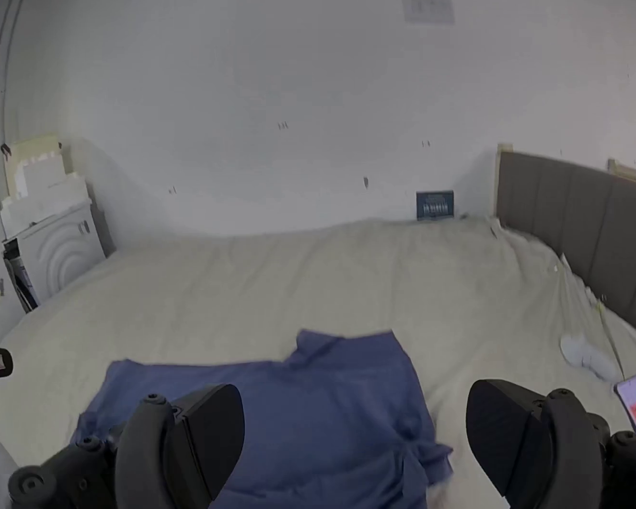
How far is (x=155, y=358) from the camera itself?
1.695 feet

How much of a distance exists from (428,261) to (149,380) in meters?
0.76

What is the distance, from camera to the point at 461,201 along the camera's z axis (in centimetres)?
111.2

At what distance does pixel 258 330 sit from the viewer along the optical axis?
57.7 centimetres

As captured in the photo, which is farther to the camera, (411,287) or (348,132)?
(348,132)

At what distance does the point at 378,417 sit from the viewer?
334 mm

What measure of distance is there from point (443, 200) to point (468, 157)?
0.23 m

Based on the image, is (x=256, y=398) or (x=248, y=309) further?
(x=248, y=309)

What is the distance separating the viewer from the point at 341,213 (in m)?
1.22

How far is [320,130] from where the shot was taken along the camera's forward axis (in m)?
1.09

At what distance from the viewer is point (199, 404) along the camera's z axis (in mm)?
76

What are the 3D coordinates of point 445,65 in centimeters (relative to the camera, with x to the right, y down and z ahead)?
(50.9, -81.3, 88.5)

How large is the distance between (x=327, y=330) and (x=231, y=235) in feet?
3.10

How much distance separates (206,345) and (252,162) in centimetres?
88.0

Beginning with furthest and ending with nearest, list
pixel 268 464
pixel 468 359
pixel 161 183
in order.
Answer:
pixel 161 183 → pixel 468 359 → pixel 268 464

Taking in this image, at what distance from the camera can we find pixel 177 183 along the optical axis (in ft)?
4.17

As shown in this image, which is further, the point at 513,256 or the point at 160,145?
the point at 160,145

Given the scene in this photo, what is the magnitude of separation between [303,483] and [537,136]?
1.49 m

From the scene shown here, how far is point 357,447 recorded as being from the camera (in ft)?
1.00

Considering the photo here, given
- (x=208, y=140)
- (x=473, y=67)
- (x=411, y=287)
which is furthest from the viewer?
(x=208, y=140)

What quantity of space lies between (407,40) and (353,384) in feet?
4.06

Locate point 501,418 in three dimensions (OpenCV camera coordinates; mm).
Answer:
(61, 58, 68)

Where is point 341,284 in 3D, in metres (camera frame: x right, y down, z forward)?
(0.061, 0.079, 0.699)
